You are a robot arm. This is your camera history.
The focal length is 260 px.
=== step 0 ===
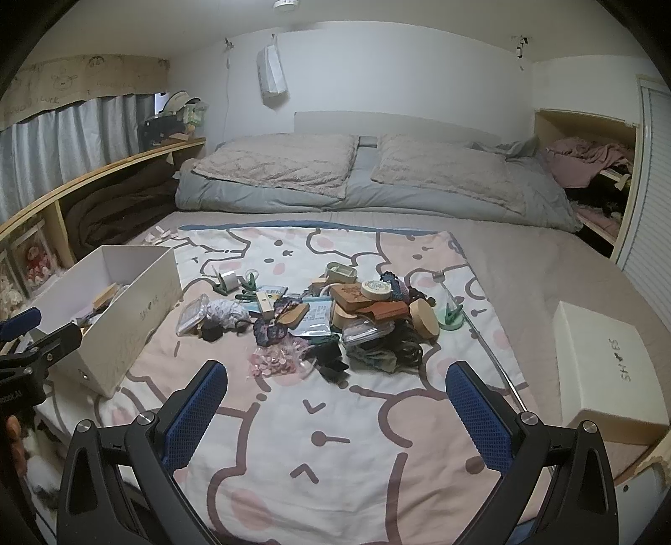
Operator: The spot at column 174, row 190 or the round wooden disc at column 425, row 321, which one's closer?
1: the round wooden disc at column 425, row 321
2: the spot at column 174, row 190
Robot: 1
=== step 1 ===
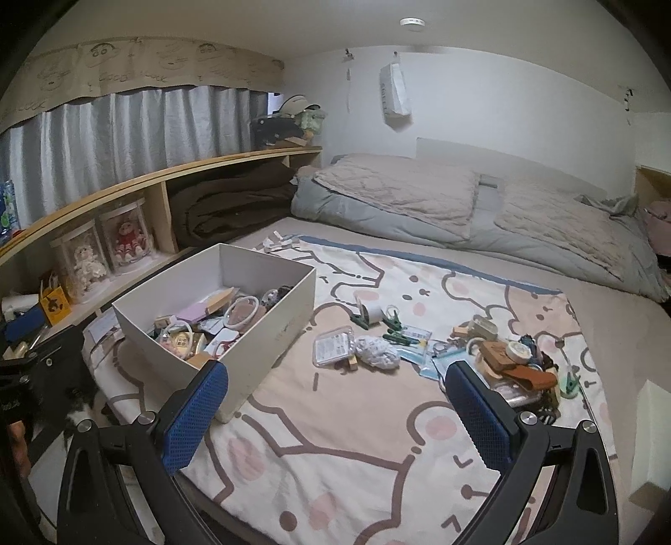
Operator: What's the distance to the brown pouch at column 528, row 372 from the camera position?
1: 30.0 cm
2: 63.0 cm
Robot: 1
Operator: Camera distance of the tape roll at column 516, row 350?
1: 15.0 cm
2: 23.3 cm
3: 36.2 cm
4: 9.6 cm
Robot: 3
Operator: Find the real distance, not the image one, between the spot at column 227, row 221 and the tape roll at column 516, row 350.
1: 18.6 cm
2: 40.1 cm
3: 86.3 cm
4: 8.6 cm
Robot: 3
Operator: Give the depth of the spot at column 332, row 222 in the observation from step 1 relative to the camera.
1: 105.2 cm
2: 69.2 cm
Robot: 1
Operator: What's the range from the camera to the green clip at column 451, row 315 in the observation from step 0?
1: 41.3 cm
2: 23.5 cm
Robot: 1
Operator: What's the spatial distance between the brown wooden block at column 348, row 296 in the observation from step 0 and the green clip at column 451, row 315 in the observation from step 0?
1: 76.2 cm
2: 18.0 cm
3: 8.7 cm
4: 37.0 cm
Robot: 2
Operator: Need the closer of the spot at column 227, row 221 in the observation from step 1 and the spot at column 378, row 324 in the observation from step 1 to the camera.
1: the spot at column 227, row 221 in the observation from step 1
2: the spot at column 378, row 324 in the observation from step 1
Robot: 2
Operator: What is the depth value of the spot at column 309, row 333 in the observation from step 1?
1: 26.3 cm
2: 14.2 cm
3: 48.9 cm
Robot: 3
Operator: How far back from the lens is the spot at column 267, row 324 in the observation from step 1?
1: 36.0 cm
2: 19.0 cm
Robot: 1
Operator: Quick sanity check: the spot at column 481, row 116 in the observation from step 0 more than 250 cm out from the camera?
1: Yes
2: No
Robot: 2
